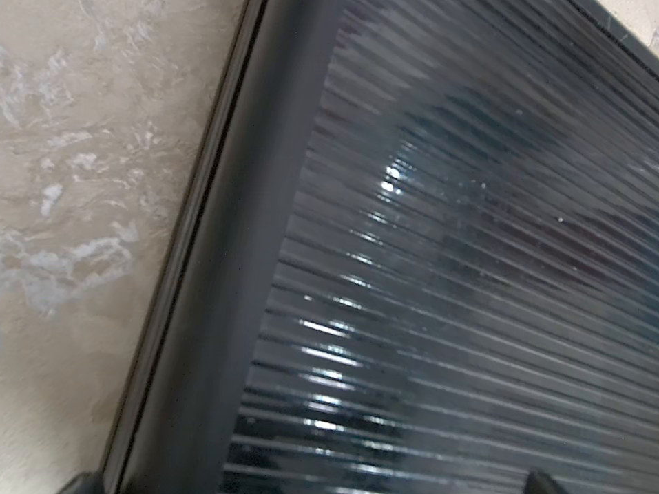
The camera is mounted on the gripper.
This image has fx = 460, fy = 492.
> Give me the range from the camera to the point at (x=492, y=137). [centimetres] Tell me briefly.
Looks like 14.2 cm.
> Is the point at (x=541, y=431) at less than 7 cm from the camera? (yes/no)
no
> What is the distance between the point at (x=492, y=137) and the point at (x=150, y=108), measured point to point, in centimetres? Tell me briefly.
Around 10.8 cm.
> What's the camera's distance to the point at (x=220, y=394), in centimetres? Tell me briefly.
Around 9.0 cm.
> 24 cm: is the point at (x=587, y=139) farther than that from the camera? (yes/no)
no
